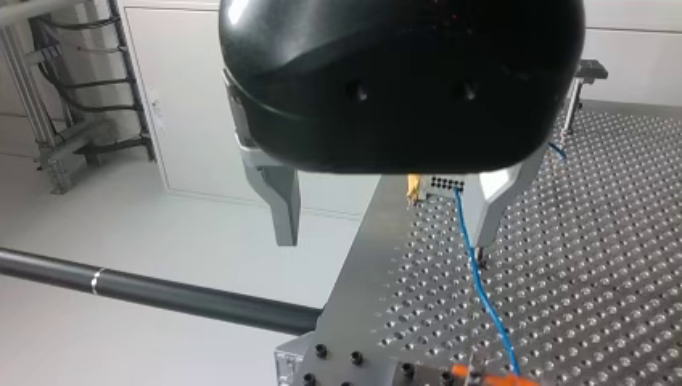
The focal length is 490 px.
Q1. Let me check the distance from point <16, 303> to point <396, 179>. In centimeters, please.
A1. 133.8 centimeters.

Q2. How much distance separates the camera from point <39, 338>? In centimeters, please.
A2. 132.7 centimeters.

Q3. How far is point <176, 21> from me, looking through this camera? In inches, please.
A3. 59.2 inches.

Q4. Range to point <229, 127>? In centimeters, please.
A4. 167.1 centimeters.

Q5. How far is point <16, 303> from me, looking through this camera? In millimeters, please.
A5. 1435 millimeters.

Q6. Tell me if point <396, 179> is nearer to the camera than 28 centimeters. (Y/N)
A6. N.

